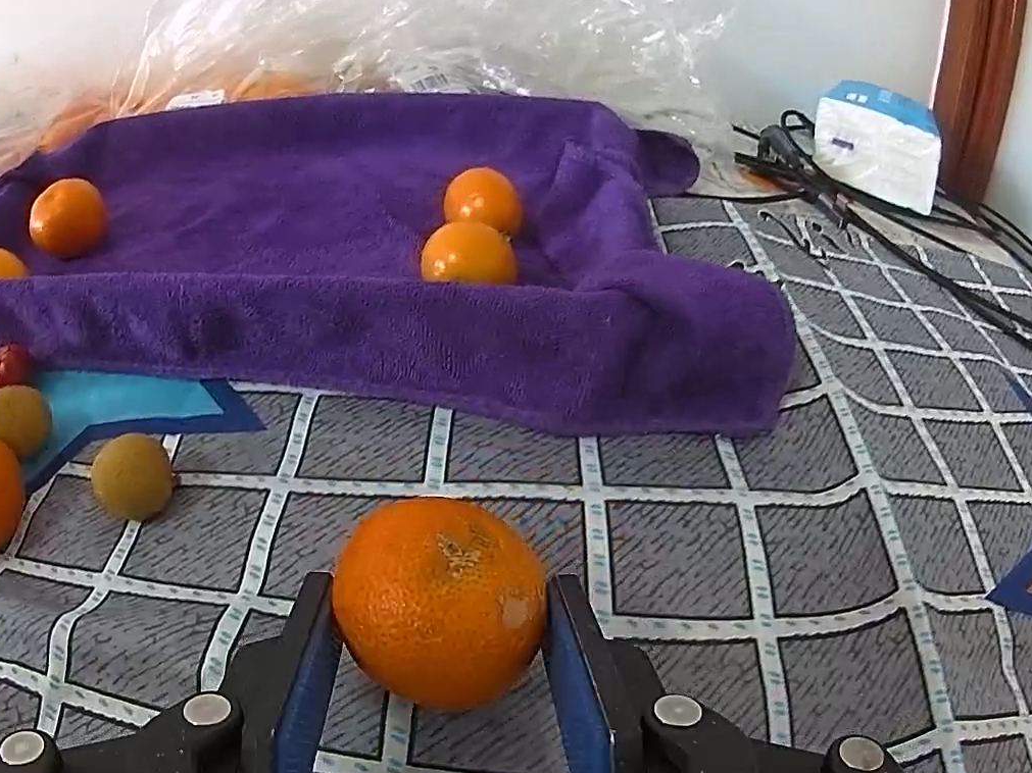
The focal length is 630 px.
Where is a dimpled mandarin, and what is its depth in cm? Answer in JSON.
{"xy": [467, 250], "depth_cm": 20.1}
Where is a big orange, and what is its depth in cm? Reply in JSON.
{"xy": [438, 590], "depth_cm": 10.0}
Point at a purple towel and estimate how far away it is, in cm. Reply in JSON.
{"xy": [262, 245], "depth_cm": 26.2}
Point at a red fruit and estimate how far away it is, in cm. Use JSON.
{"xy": [7, 365], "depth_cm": 19.4}
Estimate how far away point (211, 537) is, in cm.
16.0
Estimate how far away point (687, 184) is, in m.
0.294
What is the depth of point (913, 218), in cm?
30.2
